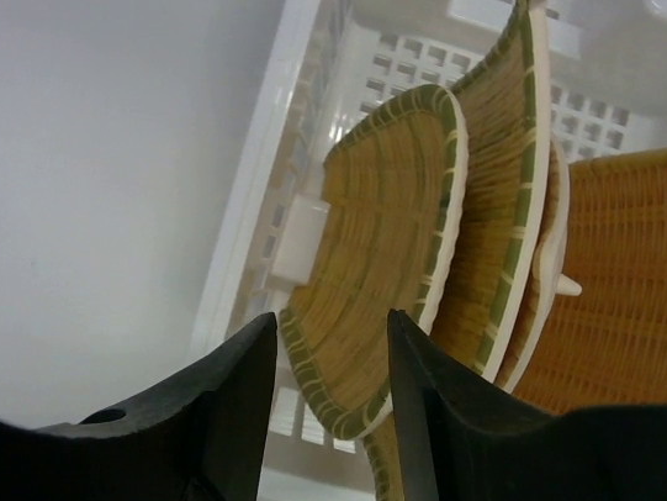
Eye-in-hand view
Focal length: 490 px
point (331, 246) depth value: 32.9 cm
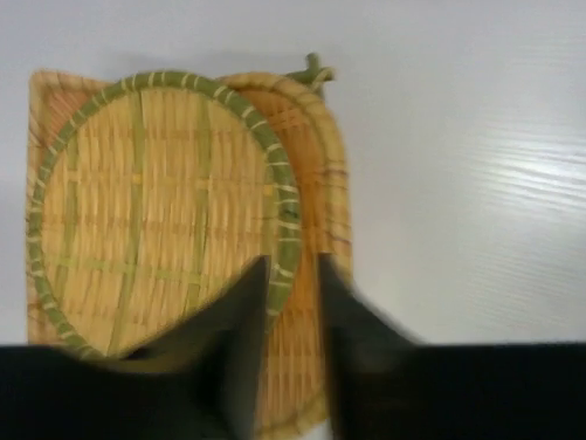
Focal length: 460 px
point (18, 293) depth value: 40.4 cm
